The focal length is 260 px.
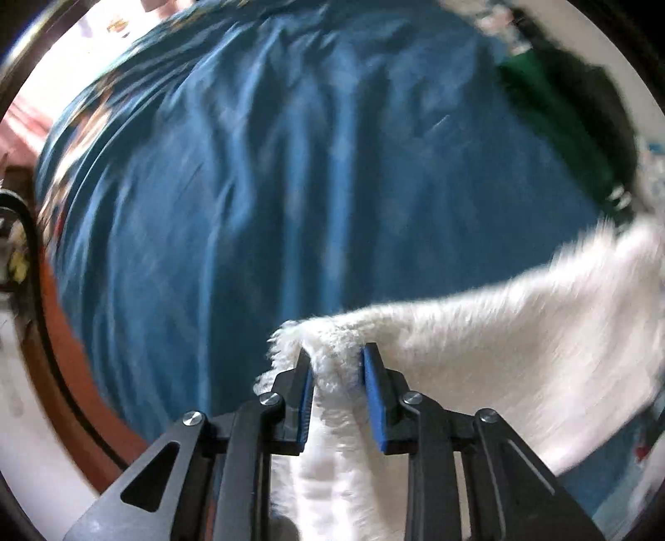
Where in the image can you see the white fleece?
[499, 333]

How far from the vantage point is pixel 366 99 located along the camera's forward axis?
209 mm

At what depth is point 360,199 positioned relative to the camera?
0.647 feet

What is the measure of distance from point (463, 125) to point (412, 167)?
3.97 inches

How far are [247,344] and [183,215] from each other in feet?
0.392

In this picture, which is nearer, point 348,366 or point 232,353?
point 348,366

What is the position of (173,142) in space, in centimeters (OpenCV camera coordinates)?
(-16.1, -14.1, 19.2)

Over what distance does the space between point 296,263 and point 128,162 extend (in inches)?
8.99

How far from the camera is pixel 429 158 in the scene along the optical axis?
208 mm

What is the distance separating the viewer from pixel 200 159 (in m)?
0.190

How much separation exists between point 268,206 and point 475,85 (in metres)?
0.323

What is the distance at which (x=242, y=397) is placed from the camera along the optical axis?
6.67 inches

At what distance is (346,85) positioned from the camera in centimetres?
20.9

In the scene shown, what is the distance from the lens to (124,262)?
17.3cm

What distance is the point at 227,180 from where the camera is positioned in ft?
0.615

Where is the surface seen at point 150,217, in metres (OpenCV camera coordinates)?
(-0.165, -0.059, 0.181)
